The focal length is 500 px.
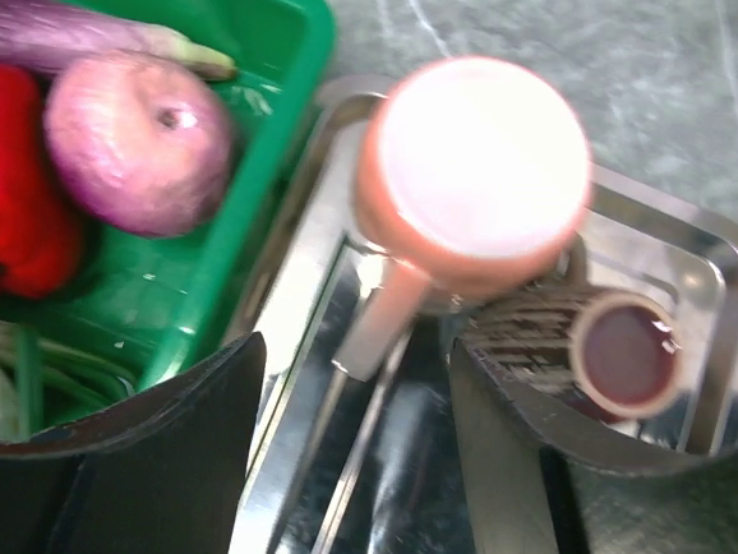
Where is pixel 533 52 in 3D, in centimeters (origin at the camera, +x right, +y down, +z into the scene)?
(9.1, -12.4, 27.6)

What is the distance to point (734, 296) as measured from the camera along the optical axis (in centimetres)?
26.0

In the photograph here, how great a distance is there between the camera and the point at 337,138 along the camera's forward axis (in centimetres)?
25.6

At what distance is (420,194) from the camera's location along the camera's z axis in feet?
0.530

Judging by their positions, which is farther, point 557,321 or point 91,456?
point 557,321

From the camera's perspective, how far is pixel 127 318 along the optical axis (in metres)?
0.234

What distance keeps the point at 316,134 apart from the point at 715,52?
237mm

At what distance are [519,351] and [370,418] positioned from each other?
0.094 meters

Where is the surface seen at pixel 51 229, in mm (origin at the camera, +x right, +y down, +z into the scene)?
(-128, -19, 203)

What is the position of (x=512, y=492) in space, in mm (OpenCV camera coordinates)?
(25, 37, 84)

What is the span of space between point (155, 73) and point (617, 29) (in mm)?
249

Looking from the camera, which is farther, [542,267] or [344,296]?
[344,296]

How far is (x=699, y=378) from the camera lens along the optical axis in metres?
0.252

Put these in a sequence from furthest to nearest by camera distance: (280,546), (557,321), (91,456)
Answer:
1. (280,546)
2. (557,321)
3. (91,456)

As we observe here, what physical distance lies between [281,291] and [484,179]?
0.387ft

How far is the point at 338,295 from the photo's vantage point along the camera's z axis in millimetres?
245

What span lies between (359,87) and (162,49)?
93mm

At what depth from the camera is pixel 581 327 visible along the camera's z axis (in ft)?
0.532

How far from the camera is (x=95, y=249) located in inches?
9.34

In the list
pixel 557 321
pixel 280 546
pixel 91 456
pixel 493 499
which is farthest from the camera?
pixel 280 546

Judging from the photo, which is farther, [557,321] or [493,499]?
[557,321]

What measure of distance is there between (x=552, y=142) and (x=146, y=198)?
0.150 m

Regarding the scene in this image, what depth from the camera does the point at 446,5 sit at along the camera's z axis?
0.908 ft
